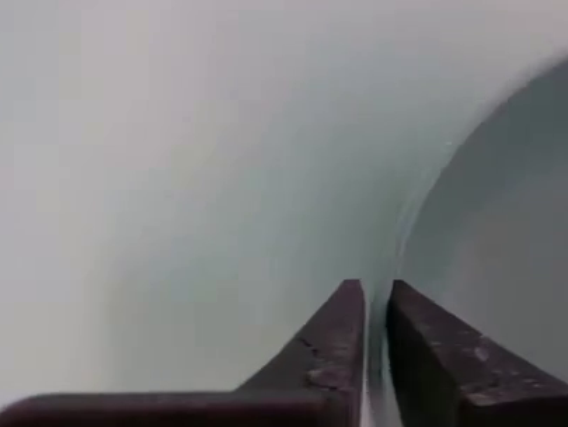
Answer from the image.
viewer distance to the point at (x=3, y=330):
0.150 m.
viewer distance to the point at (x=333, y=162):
0.158 m.
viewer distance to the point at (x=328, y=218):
0.159 m.
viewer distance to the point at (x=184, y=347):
0.156 m.
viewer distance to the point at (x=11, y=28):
0.148 m.
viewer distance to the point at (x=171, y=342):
0.155 m.
